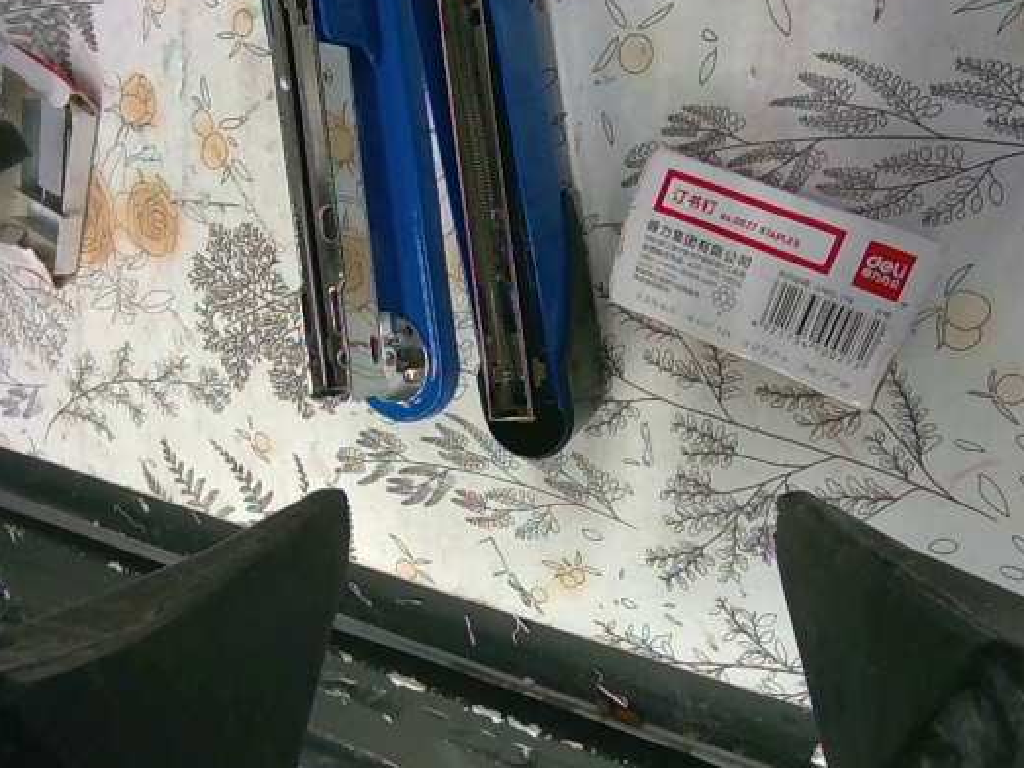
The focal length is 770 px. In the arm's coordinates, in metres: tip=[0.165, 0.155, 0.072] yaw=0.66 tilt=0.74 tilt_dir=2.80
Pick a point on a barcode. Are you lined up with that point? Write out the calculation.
Barcode: at (817, 320)
Where the gripper would land if lowered straight down: (677, 423)
Gap right in the image ~ 0.038 m
Gap up in the image ~ 0.033 m
Image right, in the arm's axes = (cos(yaw), sin(yaw)) = (cos(0.66), sin(0.66)) = (0.790, 0.613)
Image up, in the arm's axes = (-sin(yaw), cos(yaw)) = (-0.613, 0.790)
Move = gap right * image right + gap up * image up = 0.038 * (0.790, 0.613) + 0.033 * (-0.613, 0.790) = (0.010, 0.049) m
Goal = tip + move = (0.165, 0.155) + (0.010, 0.049) = (0.175, 0.204) m
Length of the move = sqrt(0.010**2 + 0.049**2) = 0.050 m
Lined up (within 0.02 m)? 0.050 >= 0.02, so no
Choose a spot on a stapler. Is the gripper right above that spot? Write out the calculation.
Stapler: at (372, 36)
Where the gripper would land if lowered straight down: (677, 423)
Gap right in the image ~ -0.084 m
Gap up in the image ~ 0.102 m
Image right, in the arm's axes = (cos(yaw), sin(yaw)) = (cos(0.66), sin(0.66)) = (0.790, 0.613)
Image up, in the arm's axes = (-sin(yaw), cos(yaw)) = (-0.613, 0.790)
Move = gap right * image right + gap up * image up = -0.084 * (0.790, 0.613) + 0.102 * (-0.613, 0.790) = (-0.129, 0.029) m
Goal = tip + move = (0.165, 0.155) + (-0.129, 0.029) = (0.036, 0.184) m
Length of the move = sqrt((-0.129)**2 + 0.029**2) = 0.132 m
Lined up (within 0.02 m)? 0.132 >= 0.02, so no
